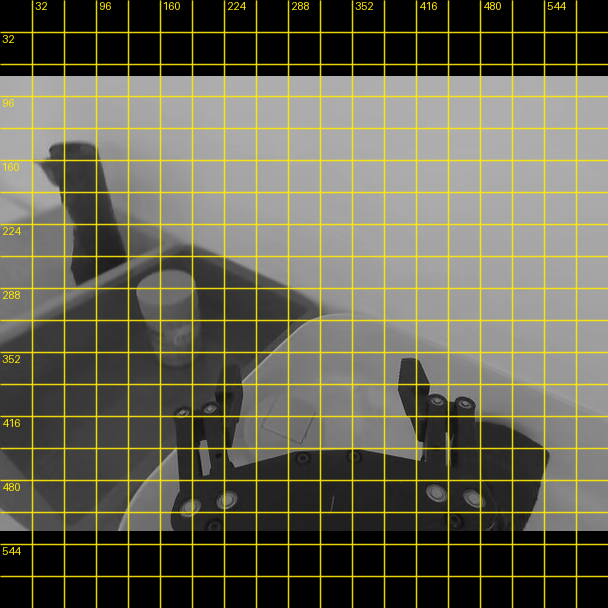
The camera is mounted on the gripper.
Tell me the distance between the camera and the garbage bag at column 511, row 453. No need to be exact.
0.27m
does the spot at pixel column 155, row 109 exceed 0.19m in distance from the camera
Yes
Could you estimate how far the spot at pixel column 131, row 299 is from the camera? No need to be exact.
0.36m
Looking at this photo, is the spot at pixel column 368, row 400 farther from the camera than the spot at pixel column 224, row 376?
Yes
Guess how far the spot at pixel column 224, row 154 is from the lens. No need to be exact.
0.32m
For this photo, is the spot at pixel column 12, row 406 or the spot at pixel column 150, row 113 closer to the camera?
The spot at pixel column 12, row 406
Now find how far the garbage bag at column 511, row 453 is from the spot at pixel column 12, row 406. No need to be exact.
0.39m
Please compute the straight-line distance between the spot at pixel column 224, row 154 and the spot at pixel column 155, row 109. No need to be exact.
0.08m
